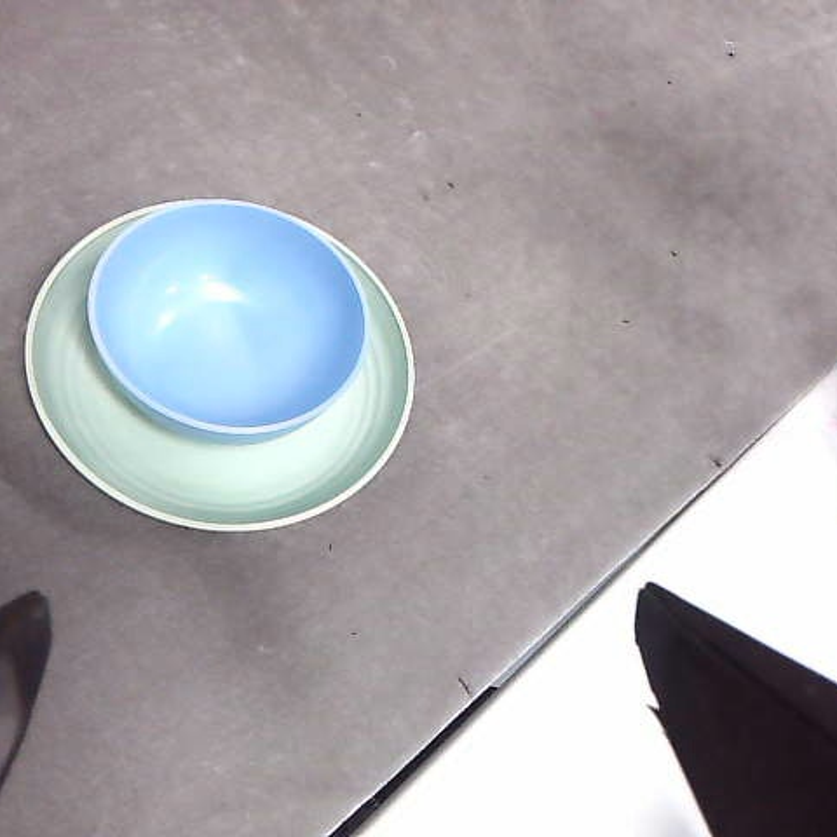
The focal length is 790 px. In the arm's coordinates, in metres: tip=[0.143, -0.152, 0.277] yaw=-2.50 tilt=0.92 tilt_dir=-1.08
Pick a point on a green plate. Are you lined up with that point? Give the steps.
Green plate: pixel (199, 483)
Spot straight below the gripper: (232, 797)
Error right in the picture: about -0.028 m
Error up in the picture: about 0.140 m
Picture right, in the arm's axes = (cos(yaw), sin(yaw)) = (cos(-2.50), sin(-2.50)) = (-0.801, -0.598)
Picture up, in the arm's axes = (-sin(yaw), cos(yaw)) = (0.598, -0.801)
Move = error right * picture right + error up * picture up = -0.028 * (-0.801, -0.598) + 0.140 * (0.598, -0.801) = (0.106, -0.095) m
New position = tip + move = (0.143, -0.152) + (0.106, -0.095) = (0.249, -0.247) m
Distance to move = sqrt(0.106^2 + (-0.095)^2) = 0.142 m
Lined up (within 0.02 m)? 0.142 >= 0.02, so no
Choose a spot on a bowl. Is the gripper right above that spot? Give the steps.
Bowl: pixel (231, 318)
Spot straight below the gripper: (232, 797)
Error right in the picture: about -0.020 m
Error up in the picture: about 0.240 m
Picture right, in the arm's axes = (cos(yaw), sin(yaw)) = (cos(-2.50), sin(-2.50)) = (-0.801, -0.598)
Picture up, in the arm's axes = (-sin(yaw), cos(yaw)) = (0.598, -0.801)
Move = error right * picture right + error up * picture up = -0.020 * (-0.801, -0.598) + 0.240 * (0.598, -0.801) = (0.160, -0.180) m
New position = tip + move = (0.143, -0.152) + (0.160, -0.180) = (0.303, -0.332) m
Distance to move = sqrt(0.160^2 + (-0.180)^2) = 0.241 m
Lined up (within 0.02 m)? 0.241 >= 0.02, so no
